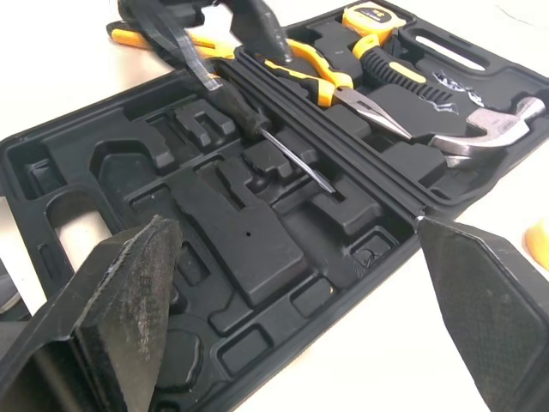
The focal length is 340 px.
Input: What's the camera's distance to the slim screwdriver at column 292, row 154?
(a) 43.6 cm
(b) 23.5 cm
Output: (b) 23.5 cm
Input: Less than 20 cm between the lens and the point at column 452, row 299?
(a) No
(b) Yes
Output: (b) Yes
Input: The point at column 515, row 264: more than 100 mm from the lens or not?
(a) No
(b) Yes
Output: (a) No
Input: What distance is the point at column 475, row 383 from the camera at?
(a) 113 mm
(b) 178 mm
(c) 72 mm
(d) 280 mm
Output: (c) 72 mm
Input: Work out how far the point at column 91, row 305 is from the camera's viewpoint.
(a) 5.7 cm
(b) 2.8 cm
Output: (a) 5.7 cm
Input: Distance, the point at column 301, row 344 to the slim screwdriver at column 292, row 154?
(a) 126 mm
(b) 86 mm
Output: (a) 126 mm
